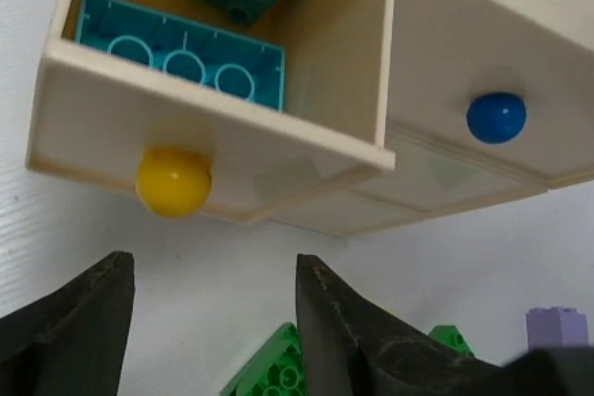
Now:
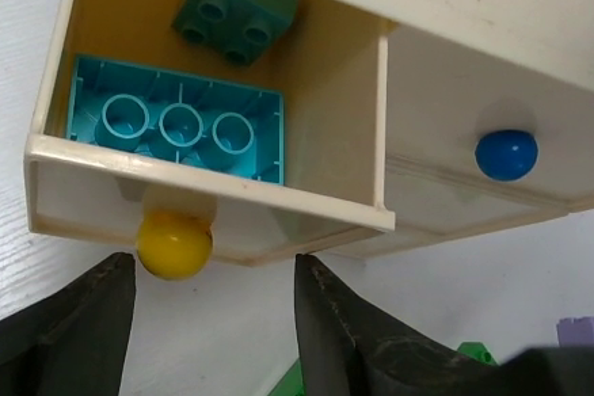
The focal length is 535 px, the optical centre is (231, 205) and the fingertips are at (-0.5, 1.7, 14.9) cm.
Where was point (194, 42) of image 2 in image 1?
out of view
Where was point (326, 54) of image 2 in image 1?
out of view
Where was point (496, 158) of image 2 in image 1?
[486, 121]
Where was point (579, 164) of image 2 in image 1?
[563, 135]
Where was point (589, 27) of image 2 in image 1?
out of view
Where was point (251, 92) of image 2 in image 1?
[254, 46]
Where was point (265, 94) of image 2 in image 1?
[267, 48]
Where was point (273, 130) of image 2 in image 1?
[273, 84]
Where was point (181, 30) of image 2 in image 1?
out of view
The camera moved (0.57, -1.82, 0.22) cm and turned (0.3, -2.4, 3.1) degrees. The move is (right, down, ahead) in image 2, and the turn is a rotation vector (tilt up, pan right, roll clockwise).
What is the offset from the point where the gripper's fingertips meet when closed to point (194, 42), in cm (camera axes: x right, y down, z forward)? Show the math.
In image 1: out of view, so can't triangulate
Depth by eye: about 17.8 cm
Right of the camera = (x - centre x) * depth / focal length = (194 - 231) * 17.8 / 535 = -1.2 cm
Down from the camera = (y - centre y) * depth / focal length = (42 - 205) * 17.8 / 535 = -5.4 cm
Offset = (right, down, depth) - fingertips = (-1.2, -5.4, 17.8) - (-0.5, 1.7, 14.9) = (-0.7, -7.1, 2.9) cm
Would the fingertips close on that exact spot? no
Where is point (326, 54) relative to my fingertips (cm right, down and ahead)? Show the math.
In image 1: out of view, so can't triangulate
Depth by eye: about 15.1 cm
Right of the camera = (x - centre x) * depth / focal length = (326 - 231) * 15.1 / 535 = 2.7 cm
Down from the camera = (y - centre y) * depth / focal length = (54 - 205) * 15.1 / 535 = -4.3 cm
Offset = (right, down, depth) - fingertips = (2.7, -4.3, 15.1) - (-0.5, 1.7, 14.9) = (3.2, -6.0, 0.2) cm
Would the fingertips close on that exact spot? no
